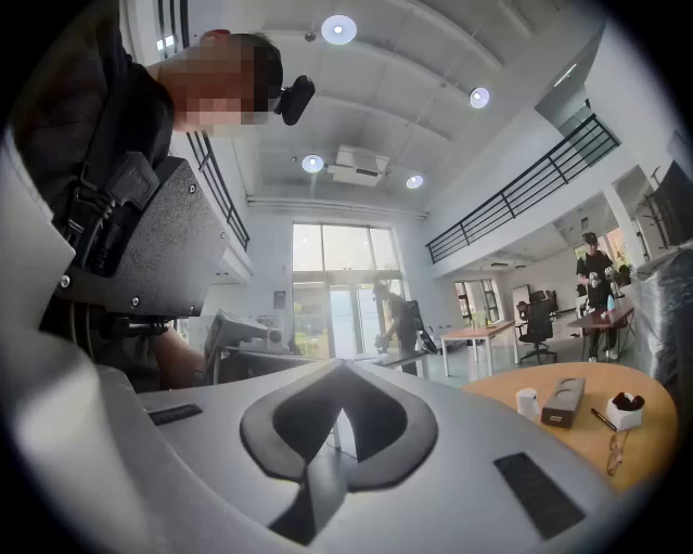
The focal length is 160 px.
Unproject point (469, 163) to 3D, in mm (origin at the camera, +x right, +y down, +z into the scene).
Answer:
(4183, -3869, 4131)

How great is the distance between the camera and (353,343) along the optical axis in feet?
17.031

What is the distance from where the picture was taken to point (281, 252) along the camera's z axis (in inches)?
200.39

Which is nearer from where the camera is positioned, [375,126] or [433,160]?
[375,126]

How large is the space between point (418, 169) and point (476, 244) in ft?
11.953

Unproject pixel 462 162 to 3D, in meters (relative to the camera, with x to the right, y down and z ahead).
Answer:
(4.084, -4.028, 4.332)

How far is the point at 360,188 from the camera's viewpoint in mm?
6003

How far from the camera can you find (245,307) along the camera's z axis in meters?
4.285

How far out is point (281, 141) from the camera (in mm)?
3965

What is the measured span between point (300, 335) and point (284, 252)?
2.718m

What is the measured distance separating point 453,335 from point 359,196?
18.460 ft

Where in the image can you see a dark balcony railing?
(520,189)

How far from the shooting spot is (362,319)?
5507 mm

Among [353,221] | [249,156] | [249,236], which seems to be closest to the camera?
[249,156]

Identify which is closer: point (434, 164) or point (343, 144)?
point (343, 144)

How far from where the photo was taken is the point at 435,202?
597.4 cm

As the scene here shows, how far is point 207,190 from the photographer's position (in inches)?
86.86

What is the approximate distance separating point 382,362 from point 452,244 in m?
5.532
